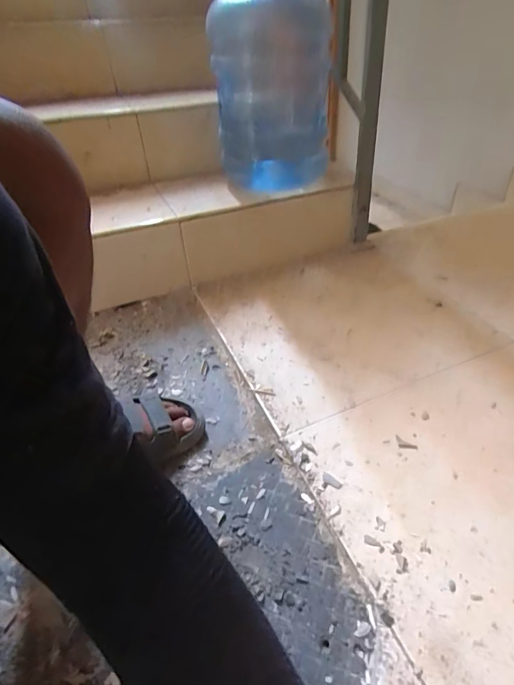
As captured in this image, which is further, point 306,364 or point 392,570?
point 306,364

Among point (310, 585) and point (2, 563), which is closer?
point (310, 585)

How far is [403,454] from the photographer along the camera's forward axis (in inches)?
24.11

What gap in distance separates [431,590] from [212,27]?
1.156 metres

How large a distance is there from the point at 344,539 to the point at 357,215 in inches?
32.41

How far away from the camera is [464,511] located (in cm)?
53.9

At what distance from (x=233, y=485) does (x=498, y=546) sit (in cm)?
35.0

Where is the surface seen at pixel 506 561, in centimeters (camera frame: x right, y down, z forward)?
(29.9, 26.2, 48.7)

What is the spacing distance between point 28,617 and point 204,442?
0.937 ft

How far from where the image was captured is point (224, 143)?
101.3cm

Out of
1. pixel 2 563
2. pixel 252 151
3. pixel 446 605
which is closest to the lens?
pixel 446 605

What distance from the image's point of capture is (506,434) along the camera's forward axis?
0.630 m

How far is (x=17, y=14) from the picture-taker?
3.640 ft

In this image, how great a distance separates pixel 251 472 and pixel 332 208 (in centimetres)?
75.5

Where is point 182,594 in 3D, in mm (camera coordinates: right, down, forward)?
(-43, 149, 255)

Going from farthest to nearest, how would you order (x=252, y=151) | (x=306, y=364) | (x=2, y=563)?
(x=252, y=151) → (x=306, y=364) → (x=2, y=563)

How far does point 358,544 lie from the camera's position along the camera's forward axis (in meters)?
0.518

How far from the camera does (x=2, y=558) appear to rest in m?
0.550

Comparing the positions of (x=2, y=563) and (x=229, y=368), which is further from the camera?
(x=229, y=368)

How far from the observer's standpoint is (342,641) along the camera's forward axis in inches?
17.72

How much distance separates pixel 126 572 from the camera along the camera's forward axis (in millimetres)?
261

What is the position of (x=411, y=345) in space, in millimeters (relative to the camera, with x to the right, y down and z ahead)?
(316, 7, 830)

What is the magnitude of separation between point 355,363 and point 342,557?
38.0cm
